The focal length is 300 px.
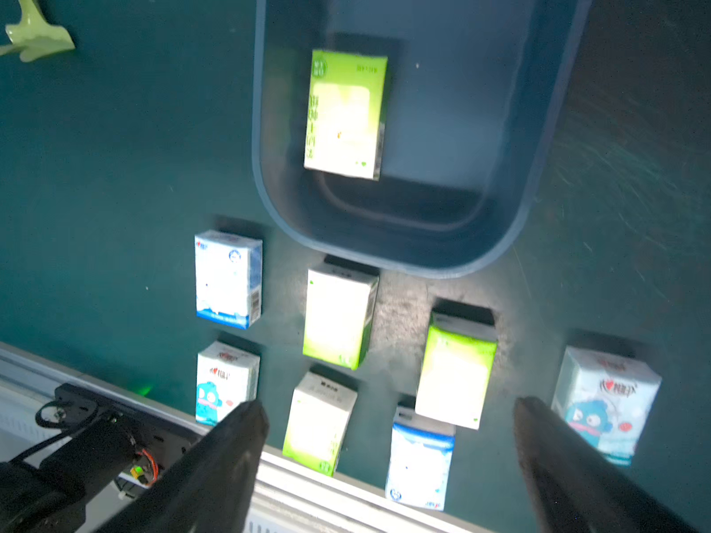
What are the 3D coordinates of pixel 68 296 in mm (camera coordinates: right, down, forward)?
(-321, 31, 368)

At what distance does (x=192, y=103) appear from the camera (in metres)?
0.26

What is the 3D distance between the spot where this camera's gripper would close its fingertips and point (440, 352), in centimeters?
14.4

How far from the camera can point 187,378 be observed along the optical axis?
348mm

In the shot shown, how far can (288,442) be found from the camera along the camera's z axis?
29.3 centimetres

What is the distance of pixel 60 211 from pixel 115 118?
123mm

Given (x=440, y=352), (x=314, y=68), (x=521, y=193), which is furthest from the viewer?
(x=440, y=352)

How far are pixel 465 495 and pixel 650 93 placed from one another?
1.112 ft

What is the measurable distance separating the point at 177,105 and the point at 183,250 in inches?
4.77

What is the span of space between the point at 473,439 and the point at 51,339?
49.0 cm

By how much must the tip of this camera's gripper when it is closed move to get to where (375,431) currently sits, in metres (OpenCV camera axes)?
(0.011, 0.102, 0.200)

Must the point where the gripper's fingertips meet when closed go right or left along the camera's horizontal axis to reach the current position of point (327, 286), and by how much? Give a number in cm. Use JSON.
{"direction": "left", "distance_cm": 3.1}

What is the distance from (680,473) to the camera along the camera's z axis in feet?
0.73

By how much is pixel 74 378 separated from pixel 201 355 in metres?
0.22

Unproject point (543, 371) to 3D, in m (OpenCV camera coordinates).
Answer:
(0.154, 0.079, 0.234)

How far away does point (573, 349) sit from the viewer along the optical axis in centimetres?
21.8

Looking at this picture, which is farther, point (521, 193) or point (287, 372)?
point (287, 372)

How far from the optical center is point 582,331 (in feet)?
0.71

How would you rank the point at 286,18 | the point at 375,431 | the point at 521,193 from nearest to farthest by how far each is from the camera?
1. the point at 521,193
2. the point at 286,18
3. the point at 375,431

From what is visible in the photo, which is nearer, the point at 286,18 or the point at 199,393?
the point at 286,18

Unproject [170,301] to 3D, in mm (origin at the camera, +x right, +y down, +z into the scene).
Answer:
(-187, 32, 327)

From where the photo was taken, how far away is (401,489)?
27.0 cm

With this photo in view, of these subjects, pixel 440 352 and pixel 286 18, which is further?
pixel 440 352

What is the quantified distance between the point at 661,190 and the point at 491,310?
0.14 meters

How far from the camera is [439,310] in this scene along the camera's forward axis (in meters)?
0.25

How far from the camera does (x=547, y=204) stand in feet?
0.67

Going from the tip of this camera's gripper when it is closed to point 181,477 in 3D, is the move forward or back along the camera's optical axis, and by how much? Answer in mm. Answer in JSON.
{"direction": "back", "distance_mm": 27}
